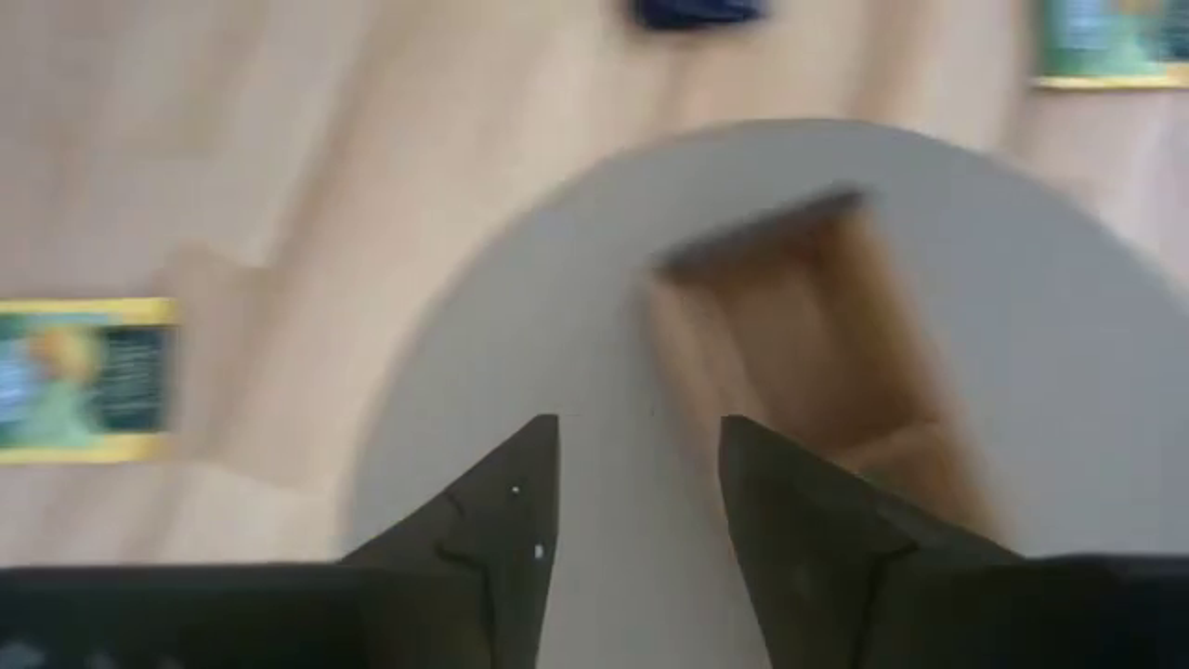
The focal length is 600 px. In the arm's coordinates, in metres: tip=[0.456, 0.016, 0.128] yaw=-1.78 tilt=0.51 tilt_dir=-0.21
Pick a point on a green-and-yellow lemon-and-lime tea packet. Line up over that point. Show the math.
Green-and-yellow lemon-and-lime tea packet: at (84, 346)
Where the gripper would land: (616, 437)
Gap right in the picture ≈ -0.216 m
Gap up in the picture ≈ 0.034 m
Picture right, in the arm's axes = (cos(yaw), sin(yaw)) = (cos(-1.78), sin(-1.78)) = (-0.208, -0.978)
Picture up, in the arm's axes = (-sin(yaw), cos(yaw)) = (0.978, -0.208)
Move = gap right · picture right + gap up · picture up = -0.216 · (-0.208, -0.978) + 0.034 · (0.978, -0.208) = (0.078, 0.204) m
Target = tip + move = (0.456, 0.016) + (0.078, 0.204) = (0.534, 0.220) m
Distance to move = √(0.078² + 0.204²) = 0.218 m
Lined up before the move (within 0.02 m)? 0.218 ≥ 0.02, so no
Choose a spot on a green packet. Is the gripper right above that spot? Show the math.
Green packet: at (1111, 45)
Where the gripper would land: (616, 437)
Gap right in the picture ≈ 0.214 m
Gap up in the picture ≈ 0.167 m
Picture right, in the arm's axes = (cos(yaw), sin(yaw)) = (cos(-1.78), sin(-1.78)) = (-0.208, -0.978)
Picture up, in the arm's axes = (-sin(yaw), cos(yaw)) = (0.978, -0.208)
Move = gap right · picture right + gap up · picture up = 0.214 · (-0.208, -0.978) + 0.167 · (0.978, -0.208) = (0.119, -0.244) m
Target = tip + move = (0.456, 0.016) + (0.119, -0.244) = (0.575, -0.228) m
Distance to move = √(0.119² + (-0.244)²) = 0.271 m
Lined up (within 0.02 m)? 0.271 ≥ 0.02, so no
